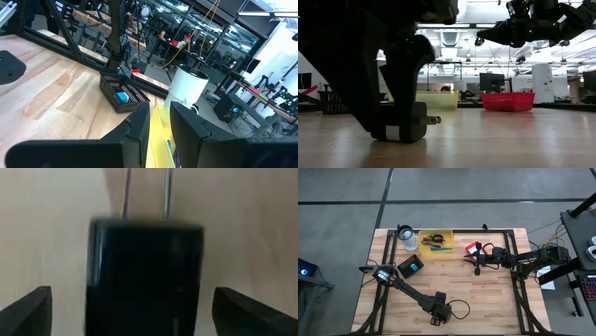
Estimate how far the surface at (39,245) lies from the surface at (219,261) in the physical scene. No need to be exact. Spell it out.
three inches

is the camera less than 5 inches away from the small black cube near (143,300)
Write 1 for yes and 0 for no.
1

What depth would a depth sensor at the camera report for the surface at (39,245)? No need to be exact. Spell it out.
five inches

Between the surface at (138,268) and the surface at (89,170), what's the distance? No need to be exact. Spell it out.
two inches

